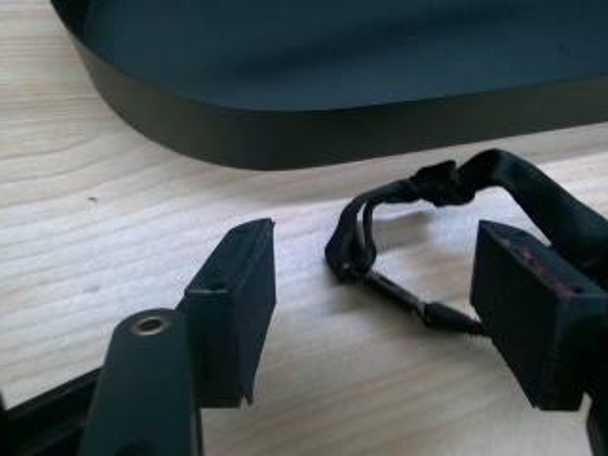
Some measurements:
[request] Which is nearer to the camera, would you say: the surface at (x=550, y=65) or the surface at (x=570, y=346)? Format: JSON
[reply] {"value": "surface at (x=570, y=346)"}
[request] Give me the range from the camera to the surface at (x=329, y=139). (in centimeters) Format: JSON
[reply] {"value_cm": 13.1}
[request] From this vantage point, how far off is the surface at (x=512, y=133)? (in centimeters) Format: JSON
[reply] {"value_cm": 15.5}
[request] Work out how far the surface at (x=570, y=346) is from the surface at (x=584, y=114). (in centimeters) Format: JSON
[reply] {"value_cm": 12.8}
